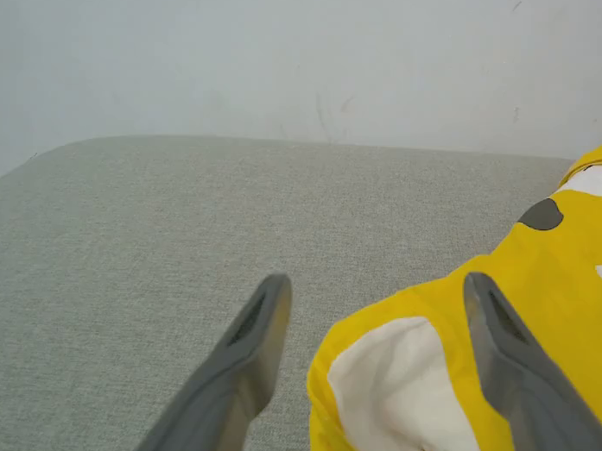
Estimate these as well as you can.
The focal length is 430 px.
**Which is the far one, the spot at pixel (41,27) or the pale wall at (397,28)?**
The spot at pixel (41,27) sits farther back.

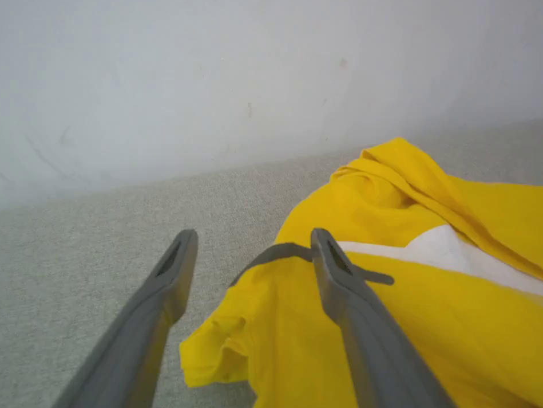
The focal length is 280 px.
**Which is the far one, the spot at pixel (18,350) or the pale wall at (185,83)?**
The pale wall at (185,83) sits farther back.

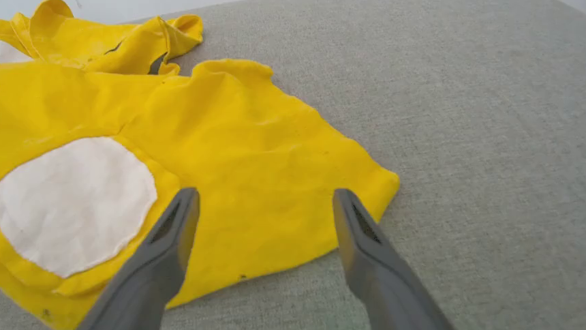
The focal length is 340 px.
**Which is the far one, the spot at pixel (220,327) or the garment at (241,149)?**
The garment at (241,149) sits farther back.

